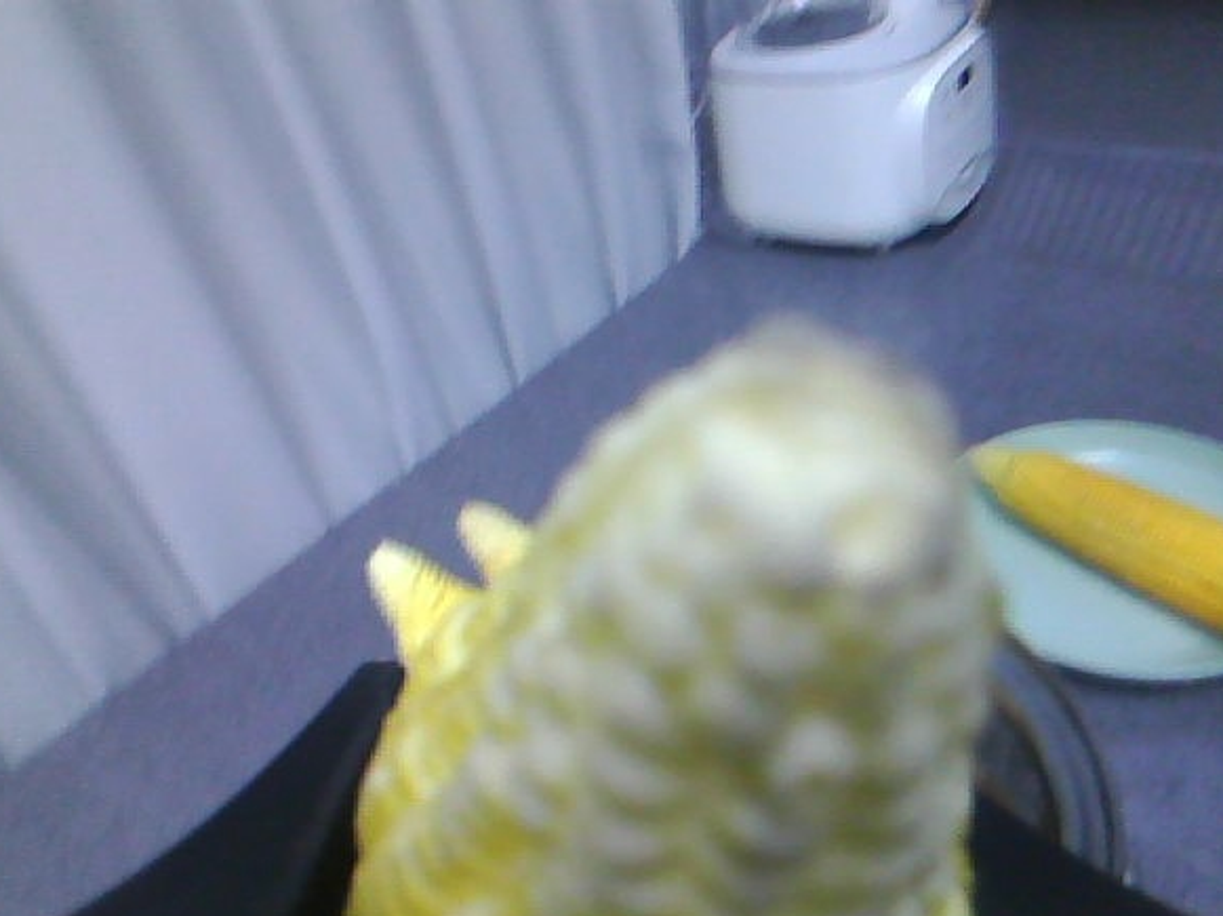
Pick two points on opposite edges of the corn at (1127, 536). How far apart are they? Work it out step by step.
Physical span ≈ 5.0 cm
Edges: (1112, 575), (1147, 489)
Span in the image = √((1147 − 1112)² + (575 − 489)²) = 93 px
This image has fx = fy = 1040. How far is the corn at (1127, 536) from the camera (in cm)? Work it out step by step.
Distance = focal length × physical span / span in the image = 1040 × 5.0 / 93 = 55.9 cm
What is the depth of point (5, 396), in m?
0.572
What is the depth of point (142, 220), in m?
0.590
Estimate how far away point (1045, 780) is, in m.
0.362
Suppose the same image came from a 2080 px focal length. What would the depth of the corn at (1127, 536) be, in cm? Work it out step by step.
Distance = focal length × physical span / span in the image = 2080 × 5.0 / 93 = 111.8 cm
